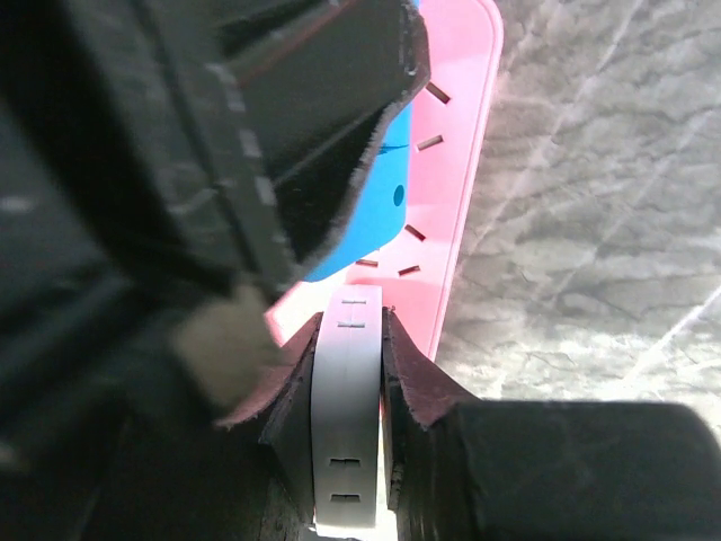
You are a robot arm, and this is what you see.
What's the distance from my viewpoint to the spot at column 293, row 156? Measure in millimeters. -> about 61 millimeters
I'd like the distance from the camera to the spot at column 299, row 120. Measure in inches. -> about 2.4 inches
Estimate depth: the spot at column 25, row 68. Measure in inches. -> about 1.3 inches
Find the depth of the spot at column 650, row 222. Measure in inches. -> about 5.7 inches
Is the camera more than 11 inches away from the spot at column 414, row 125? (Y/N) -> N
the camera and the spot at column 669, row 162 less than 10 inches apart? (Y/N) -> Y
